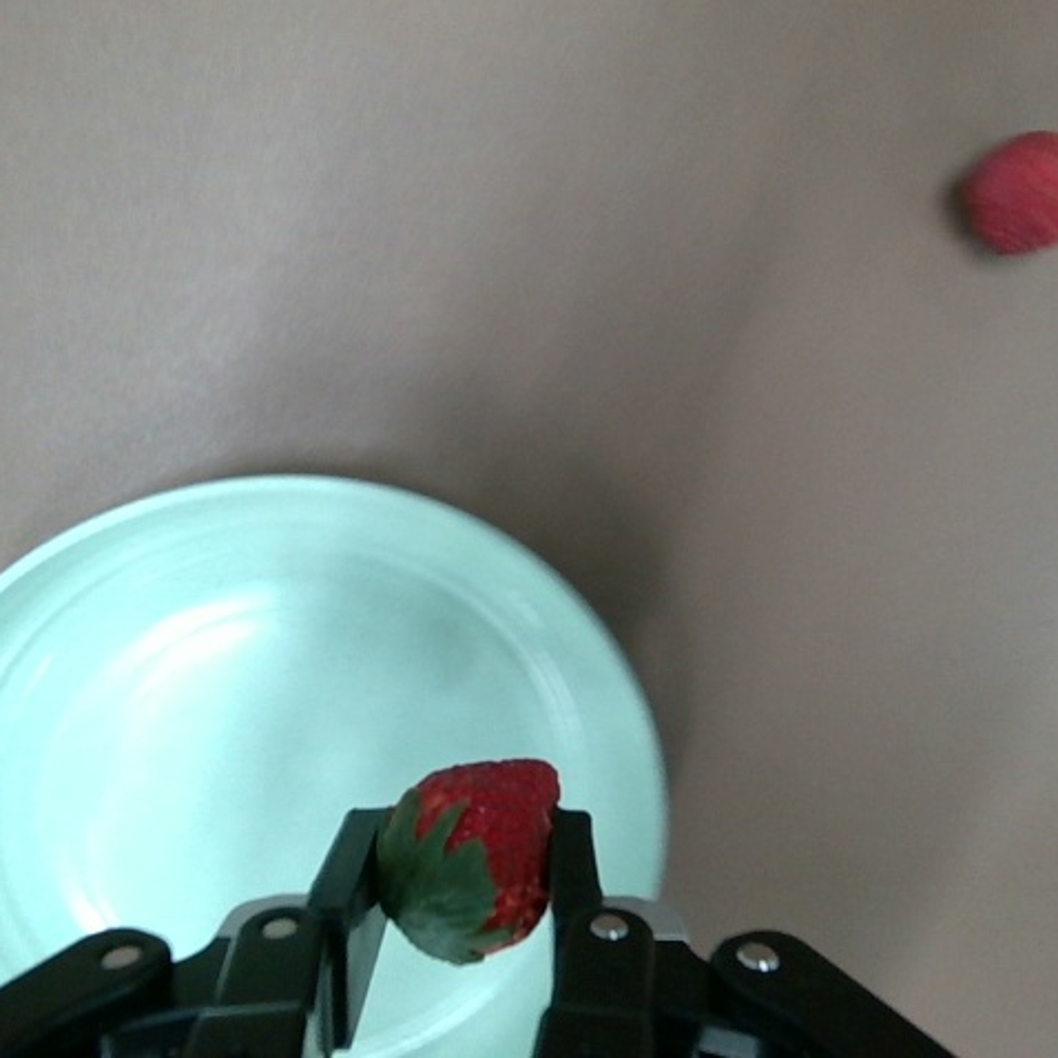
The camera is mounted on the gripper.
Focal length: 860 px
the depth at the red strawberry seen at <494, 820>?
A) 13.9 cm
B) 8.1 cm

A

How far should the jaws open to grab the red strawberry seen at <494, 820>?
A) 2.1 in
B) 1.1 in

B

